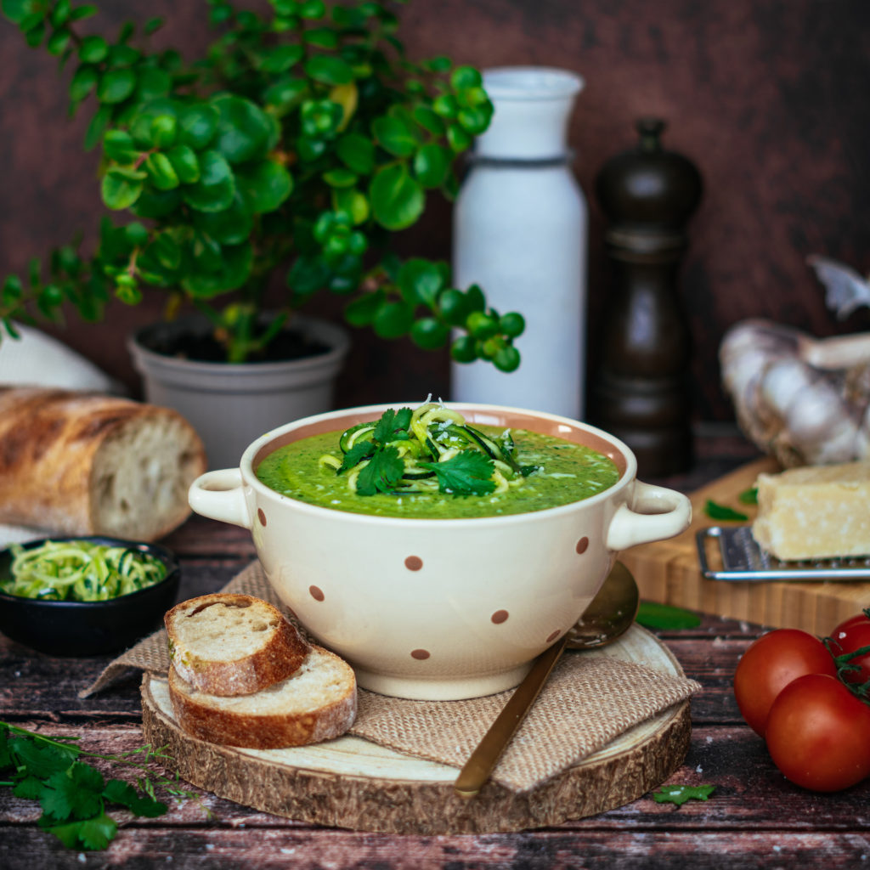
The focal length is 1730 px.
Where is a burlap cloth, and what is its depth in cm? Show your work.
Pixel: (458, 727)
Endpoints: (110, 666), (688, 697)
Size in pixels = √((688 − 110)² + (697 − 666)²) = 579 px
Physical size ≈ 20.3 cm
Depth = focal length × physical size ÷ size in pixels = 1730 × 20.3 ÷ 579 = 60.7 cm
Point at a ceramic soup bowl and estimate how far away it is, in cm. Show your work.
Pixel: (440, 567)
Endpoints: (196, 511), (687, 524)
Size in pixels = √((687 − 196)² + (524 − 511)²) = 491 px
Physical size ≈ 16.9 cm
Depth = focal length × physical size ÷ size in pixels = 1730 × 16.9 ÷ 491 = 59.5 cm
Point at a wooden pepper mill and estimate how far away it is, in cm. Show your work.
Pixel: (647, 303)
Endpoints: (647, 118), (647, 476)
Size in pixels = 476 − 118 = 358 px
Physical size ≈ 18.5 cm
Depth = focal length × physical size ÷ size in pixels = 1730 × 18.5 ÷ 358 = 89.4 cm
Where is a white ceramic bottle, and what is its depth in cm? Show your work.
Pixel: (527, 242)
Endpoints: (521, 67), (529, 406)
Size in pixels = √((529 − 521)² + (406 − 67)²) = 339 px
Physical size ≈ 17.0 cm
Depth = focal length × physical size ÷ size in pixels = 1730 × 17.0 ÷ 339 = 86.8 cm
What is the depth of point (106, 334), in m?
1.006
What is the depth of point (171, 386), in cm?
86.4
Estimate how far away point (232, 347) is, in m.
0.873
